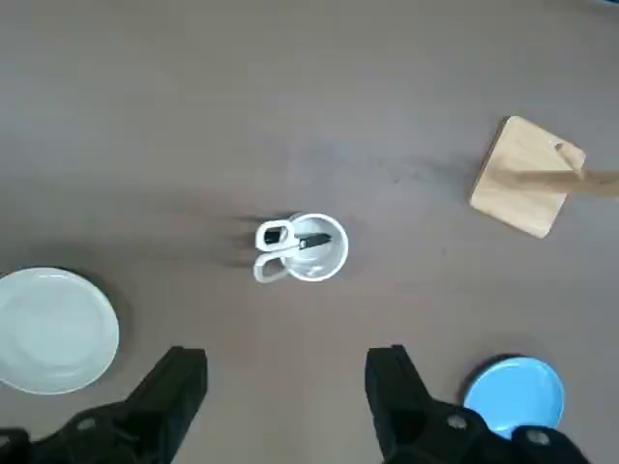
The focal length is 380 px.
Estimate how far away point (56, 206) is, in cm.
54.5
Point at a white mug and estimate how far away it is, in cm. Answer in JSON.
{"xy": [319, 263], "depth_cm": 55.8}
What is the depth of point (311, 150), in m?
0.578
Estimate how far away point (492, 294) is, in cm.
65.6
